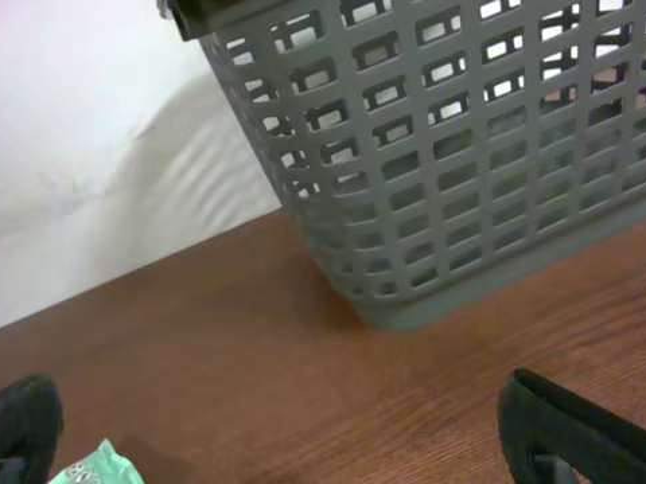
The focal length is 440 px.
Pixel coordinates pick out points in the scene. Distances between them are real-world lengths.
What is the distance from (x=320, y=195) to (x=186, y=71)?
34.9 cm

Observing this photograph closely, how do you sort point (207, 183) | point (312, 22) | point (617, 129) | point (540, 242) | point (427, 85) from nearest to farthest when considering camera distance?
point (312, 22) < point (427, 85) < point (617, 129) < point (540, 242) < point (207, 183)

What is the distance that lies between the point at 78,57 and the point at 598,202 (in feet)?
1.78

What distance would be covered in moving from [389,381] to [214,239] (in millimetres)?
370

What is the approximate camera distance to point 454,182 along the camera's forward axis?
285 mm

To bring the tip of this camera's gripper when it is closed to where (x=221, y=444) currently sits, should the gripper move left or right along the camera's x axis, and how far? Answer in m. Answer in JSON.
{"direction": "left", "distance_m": 0.065}

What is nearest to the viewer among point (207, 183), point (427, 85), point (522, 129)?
point (427, 85)

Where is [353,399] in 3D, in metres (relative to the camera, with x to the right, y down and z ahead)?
(0.021, 0.112, 0.311)

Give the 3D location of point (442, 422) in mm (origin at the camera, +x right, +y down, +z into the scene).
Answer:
(74, 113, 277)

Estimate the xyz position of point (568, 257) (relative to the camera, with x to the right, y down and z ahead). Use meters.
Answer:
(0.199, 0.013, 0.370)

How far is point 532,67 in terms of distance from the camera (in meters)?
0.26

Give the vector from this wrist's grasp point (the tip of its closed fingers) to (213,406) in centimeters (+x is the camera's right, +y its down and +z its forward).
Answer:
(-8.0, 9.8, 24.7)

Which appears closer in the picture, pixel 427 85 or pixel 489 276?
pixel 427 85

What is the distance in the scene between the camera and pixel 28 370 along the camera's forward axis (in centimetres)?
46.6

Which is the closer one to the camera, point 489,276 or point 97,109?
point 489,276

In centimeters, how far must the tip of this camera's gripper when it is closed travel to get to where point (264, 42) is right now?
18.1

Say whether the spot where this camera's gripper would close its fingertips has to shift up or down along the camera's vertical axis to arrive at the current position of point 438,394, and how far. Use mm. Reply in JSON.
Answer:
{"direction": "down", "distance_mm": 67}

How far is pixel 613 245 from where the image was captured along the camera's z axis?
368 millimetres

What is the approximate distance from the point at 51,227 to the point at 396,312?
468mm

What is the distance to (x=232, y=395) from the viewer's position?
0.35 m

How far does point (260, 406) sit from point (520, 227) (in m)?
0.23

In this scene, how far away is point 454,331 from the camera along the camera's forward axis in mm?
339

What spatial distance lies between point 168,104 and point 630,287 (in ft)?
1.65

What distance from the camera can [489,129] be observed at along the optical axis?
0.28 m

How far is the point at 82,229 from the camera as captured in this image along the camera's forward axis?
56.0cm

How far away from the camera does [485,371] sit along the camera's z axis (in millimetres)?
299

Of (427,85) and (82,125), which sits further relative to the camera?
(82,125)
